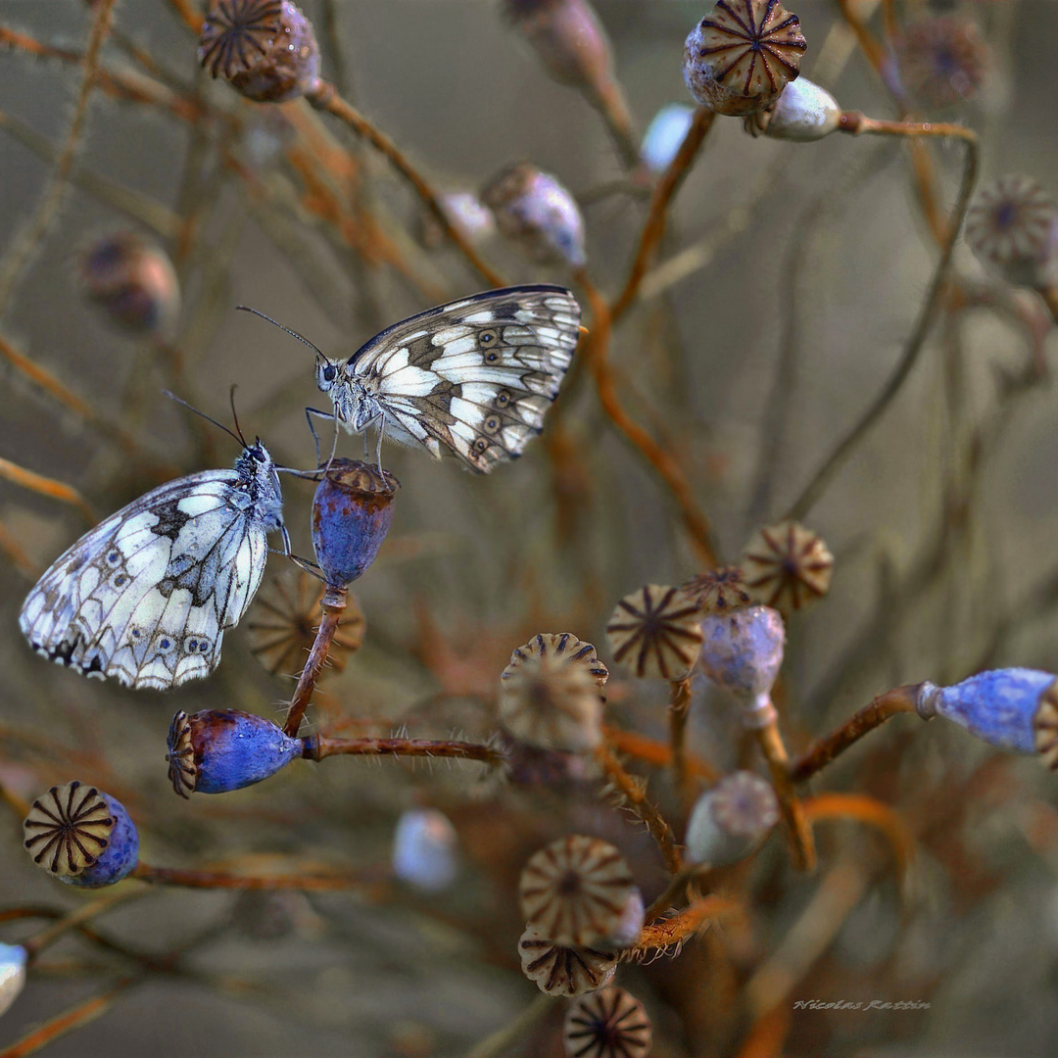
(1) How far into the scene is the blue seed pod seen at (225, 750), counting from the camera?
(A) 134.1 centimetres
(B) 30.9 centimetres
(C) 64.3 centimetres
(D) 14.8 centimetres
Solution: D
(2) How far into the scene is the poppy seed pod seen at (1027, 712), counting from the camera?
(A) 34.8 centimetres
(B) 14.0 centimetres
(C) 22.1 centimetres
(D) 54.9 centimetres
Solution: B
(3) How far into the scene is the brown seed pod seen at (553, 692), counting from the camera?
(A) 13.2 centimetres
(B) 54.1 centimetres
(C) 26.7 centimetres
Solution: A
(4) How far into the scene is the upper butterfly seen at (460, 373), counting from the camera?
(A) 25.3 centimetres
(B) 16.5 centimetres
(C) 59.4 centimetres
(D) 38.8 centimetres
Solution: B
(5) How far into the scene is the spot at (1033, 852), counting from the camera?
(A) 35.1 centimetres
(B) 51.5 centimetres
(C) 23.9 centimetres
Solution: C
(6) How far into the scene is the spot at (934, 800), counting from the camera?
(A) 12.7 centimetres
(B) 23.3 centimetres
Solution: B
